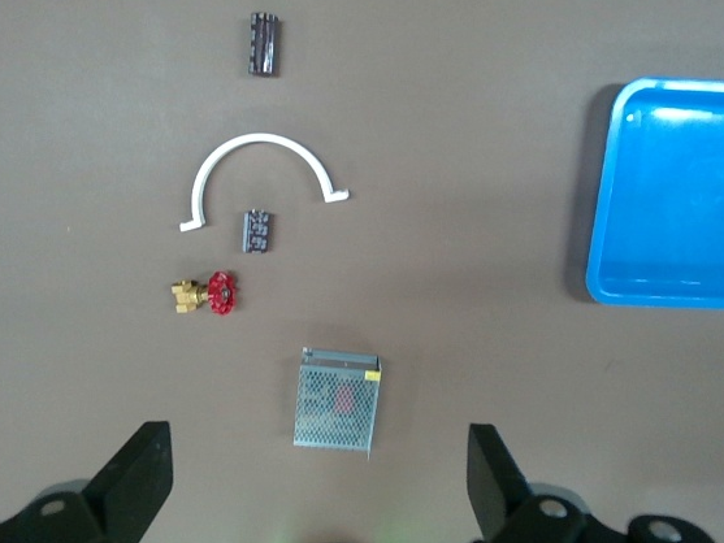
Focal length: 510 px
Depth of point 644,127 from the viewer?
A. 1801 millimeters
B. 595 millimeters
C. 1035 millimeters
B. 595 millimeters
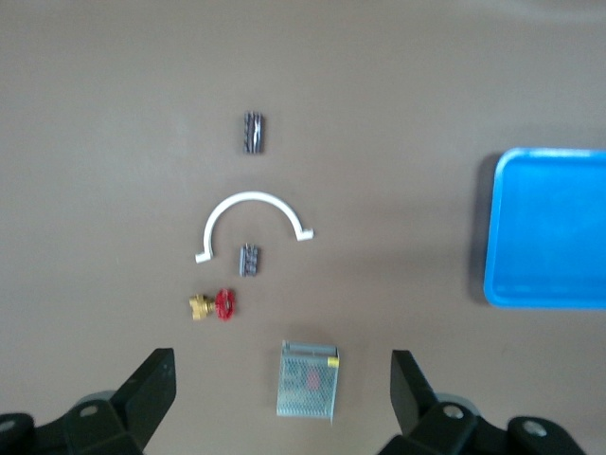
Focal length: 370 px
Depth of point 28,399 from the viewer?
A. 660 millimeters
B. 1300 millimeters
A. 660 millimeters
